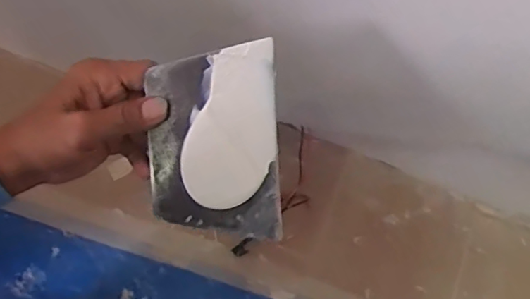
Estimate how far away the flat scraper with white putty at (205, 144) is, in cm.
39.8
